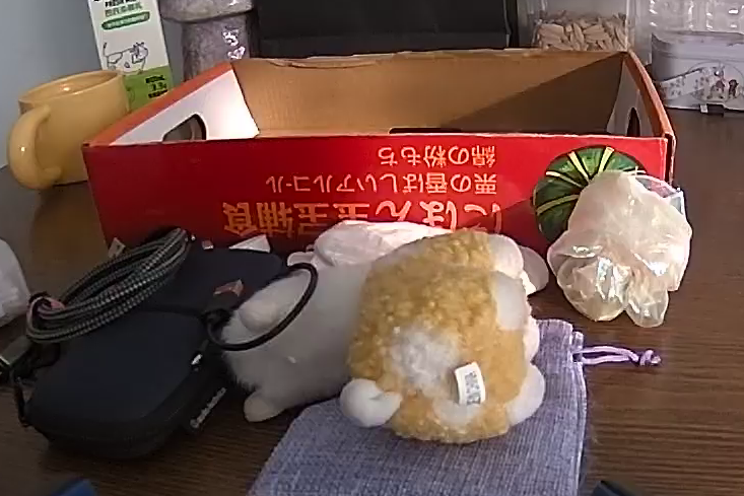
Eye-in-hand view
[request] Would the plush toy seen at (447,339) be too wide to fit between fingers spread 1 inch apart?
[reply] yes
[request] The plush toy won't move. To reach it, does the purple cloth seen at (521,481) go up or down in the image?
[reply] up
[request] To place the purple cloth seen at (521,481) at the horizontal centre of the image, should we move it left or right?
[reply] left
